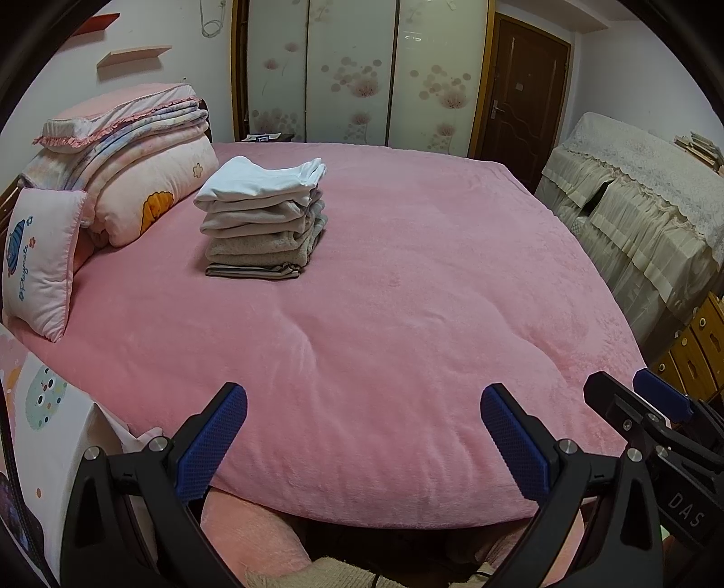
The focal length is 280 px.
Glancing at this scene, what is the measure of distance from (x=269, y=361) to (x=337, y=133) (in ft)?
7.284

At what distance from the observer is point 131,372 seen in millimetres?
350

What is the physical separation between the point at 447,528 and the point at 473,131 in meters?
2.450

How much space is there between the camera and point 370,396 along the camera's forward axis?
0.375m

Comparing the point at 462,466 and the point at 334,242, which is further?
the point at 334,242

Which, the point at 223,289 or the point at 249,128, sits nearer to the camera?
the point at 223,289

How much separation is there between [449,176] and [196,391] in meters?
1.222

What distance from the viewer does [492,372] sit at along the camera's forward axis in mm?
408

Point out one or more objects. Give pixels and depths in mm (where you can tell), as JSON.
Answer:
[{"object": "pillow", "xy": [40, 258]}, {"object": "bed", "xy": [407, 294], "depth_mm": 528}, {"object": "quilts", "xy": [131, 149]}]

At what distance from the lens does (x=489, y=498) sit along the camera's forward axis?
0.917ft

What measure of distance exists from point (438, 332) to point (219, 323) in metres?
0.385

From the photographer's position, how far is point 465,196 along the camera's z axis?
3.095 ft

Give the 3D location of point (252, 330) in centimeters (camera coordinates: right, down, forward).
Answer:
(-18.3, 4.0, 44.6)

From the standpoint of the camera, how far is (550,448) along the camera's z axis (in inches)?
2.49

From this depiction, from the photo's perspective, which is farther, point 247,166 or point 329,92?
point 329,92

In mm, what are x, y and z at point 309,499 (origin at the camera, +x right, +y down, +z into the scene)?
(-66, 245, 290)

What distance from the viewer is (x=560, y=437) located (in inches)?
12.41

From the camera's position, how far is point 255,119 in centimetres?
195.8
